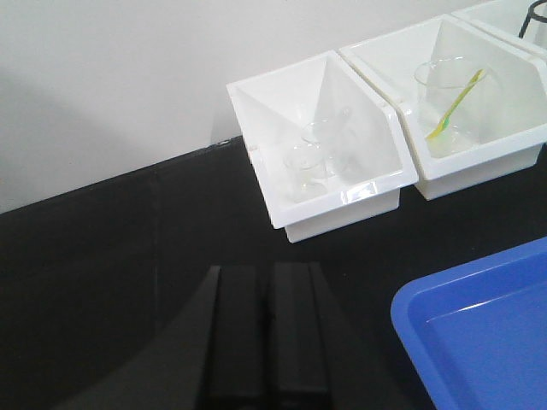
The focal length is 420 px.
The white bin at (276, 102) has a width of 15.4 cm.
